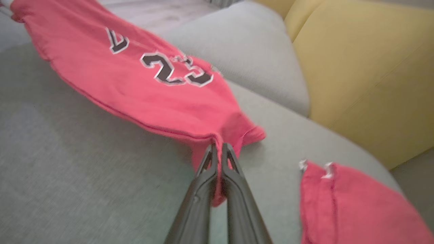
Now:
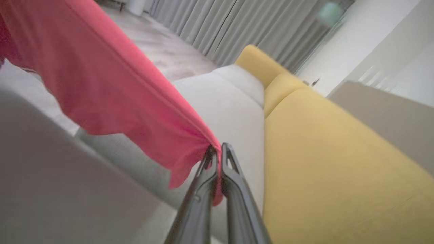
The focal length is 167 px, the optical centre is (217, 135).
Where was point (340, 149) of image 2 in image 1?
[376, 24]
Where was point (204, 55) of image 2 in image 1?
[209, 1]
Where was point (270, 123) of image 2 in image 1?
[298, 44]
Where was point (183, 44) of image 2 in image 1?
out of view
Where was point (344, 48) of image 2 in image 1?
out of view
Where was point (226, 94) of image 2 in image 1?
[250, 21]
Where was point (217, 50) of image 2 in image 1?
out of view
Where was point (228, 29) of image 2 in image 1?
out of view
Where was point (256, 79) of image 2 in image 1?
[272, 11]
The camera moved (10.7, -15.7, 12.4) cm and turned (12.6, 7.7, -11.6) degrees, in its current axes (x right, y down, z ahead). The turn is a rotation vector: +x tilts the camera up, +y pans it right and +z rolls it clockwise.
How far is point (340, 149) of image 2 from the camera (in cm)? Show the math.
Same point in image 1: (376, 24)
Lens distortion: too large to triangulate
Depth by eye ~ 44.4 cm
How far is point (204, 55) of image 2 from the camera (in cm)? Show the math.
Same point in image 1: (209, 1)
Lens distortion: small
Without the rotation = (209, 1) rotated by (-12.6, -7.7, 11.6) degrees = (209, 51)
Disparity in x = 209 - 204 = 5 px, too small to triangulate
Depth by eye ~ 329.8 cm
